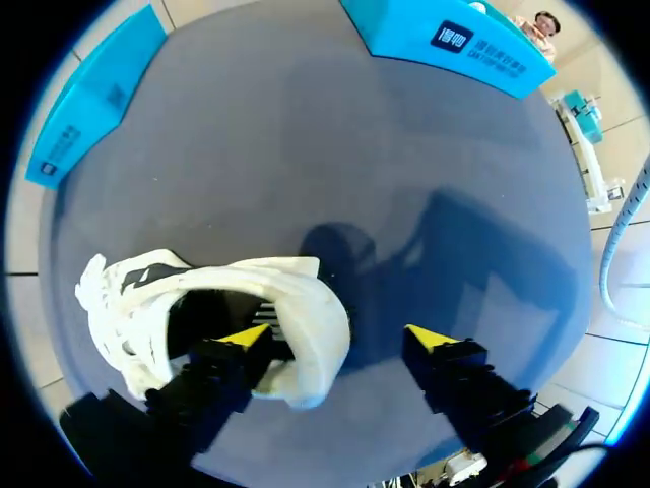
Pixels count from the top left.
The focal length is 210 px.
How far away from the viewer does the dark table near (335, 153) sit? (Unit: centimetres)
I'd say 19.1 centimetres.
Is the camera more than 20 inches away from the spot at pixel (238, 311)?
No.
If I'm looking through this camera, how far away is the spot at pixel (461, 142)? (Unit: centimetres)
That's 21.2 centimetres.
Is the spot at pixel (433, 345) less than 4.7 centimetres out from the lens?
No.
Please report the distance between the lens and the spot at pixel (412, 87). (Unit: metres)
0.208 metres or so.
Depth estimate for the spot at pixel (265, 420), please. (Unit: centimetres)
About 17.0 centimetres from the camera.
